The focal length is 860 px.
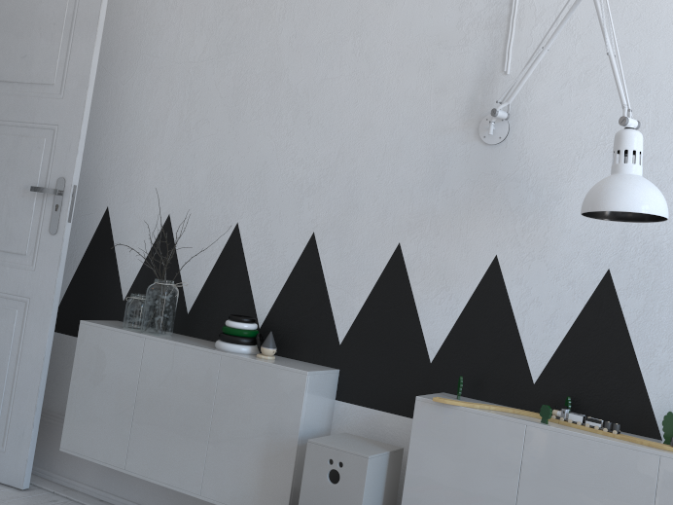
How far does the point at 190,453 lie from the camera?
2.75 metres

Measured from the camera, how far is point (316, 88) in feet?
9.26

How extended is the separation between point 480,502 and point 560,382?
0.38 m

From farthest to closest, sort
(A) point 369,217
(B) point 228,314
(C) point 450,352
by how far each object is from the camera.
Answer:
(B) point 228,314, (A) point 369,217, (C) point 450,352

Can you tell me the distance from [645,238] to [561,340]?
1.15ft

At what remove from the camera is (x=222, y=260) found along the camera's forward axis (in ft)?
9.75

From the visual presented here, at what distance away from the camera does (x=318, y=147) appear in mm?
2799

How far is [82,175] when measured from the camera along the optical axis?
337cm

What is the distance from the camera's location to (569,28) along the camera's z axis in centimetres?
238

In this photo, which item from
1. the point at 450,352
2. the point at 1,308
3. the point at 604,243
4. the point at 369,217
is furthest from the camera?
the point at 1,308

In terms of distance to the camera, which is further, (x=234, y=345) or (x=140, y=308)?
(x=140, y=308)

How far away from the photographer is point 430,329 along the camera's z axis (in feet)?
8.32

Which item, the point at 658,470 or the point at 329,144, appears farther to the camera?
the point at 329,144

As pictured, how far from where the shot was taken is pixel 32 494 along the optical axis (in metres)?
3.08

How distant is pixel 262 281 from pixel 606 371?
1.15 metres

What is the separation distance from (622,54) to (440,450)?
3.85 ft

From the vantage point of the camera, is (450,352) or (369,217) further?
(369,217)

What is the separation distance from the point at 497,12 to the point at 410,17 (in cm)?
29

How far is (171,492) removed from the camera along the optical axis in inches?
117

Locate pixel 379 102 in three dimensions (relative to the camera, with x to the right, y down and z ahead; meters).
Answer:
(0.14, -0.47, 2.69)

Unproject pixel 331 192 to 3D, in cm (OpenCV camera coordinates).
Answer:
(-2, -19, 276)

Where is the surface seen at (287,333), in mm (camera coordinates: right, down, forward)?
(-158, 259, 2802)

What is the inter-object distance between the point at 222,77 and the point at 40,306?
1.05 m
